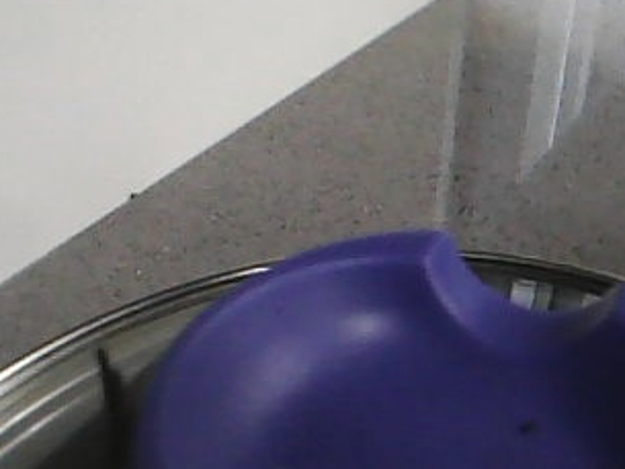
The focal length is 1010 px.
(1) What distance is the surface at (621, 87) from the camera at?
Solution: 60.7 cm from the camera.
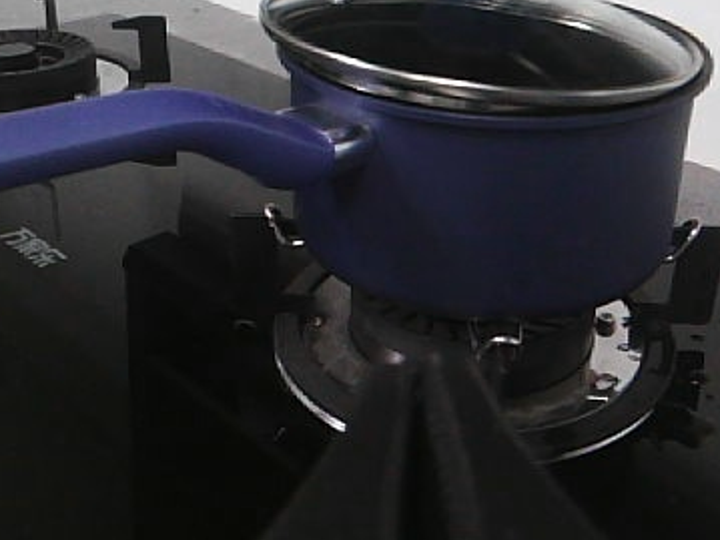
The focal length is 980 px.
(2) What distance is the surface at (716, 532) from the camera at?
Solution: 35.2 cm from the camera.
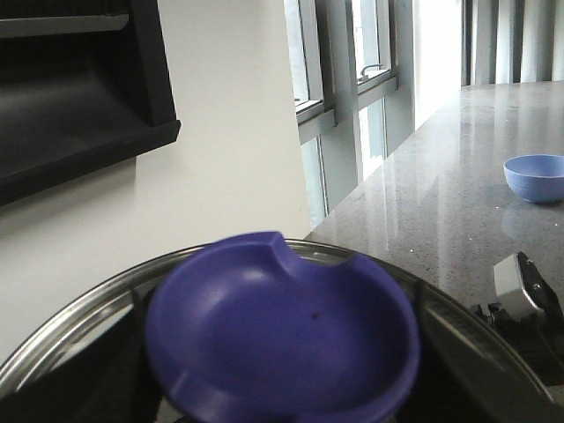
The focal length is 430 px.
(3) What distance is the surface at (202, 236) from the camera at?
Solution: 61.8 cm from the camera.
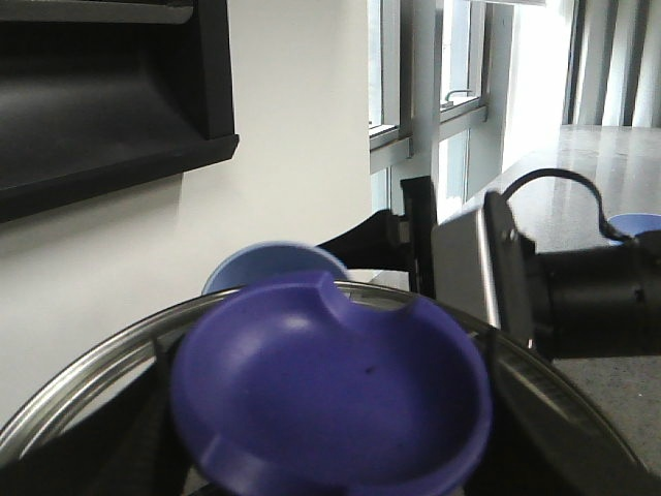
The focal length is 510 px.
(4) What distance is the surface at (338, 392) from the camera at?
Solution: 8.9 cm from the camera.
